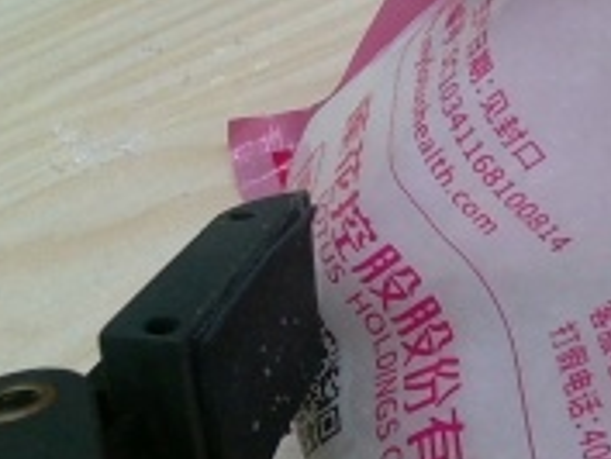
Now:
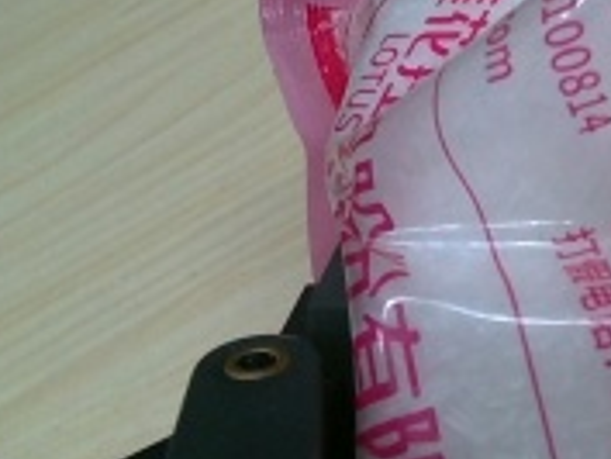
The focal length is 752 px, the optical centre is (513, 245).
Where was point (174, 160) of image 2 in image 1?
out of view
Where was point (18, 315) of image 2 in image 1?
out of view
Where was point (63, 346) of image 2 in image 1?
out of view
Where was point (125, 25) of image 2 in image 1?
out of view
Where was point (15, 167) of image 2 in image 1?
out of view
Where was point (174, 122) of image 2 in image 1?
out of view
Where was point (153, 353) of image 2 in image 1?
out of view
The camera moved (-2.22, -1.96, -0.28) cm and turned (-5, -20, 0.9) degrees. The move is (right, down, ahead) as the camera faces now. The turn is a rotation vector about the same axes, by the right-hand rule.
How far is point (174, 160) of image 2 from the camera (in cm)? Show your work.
In image 1: out of view, so can't triangulate
Estimated depth ≈ 21.7 cm
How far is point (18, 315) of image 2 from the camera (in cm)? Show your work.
In image 1: out of view, so can't triangulate
Estimated depth ≈ 20.0 cm
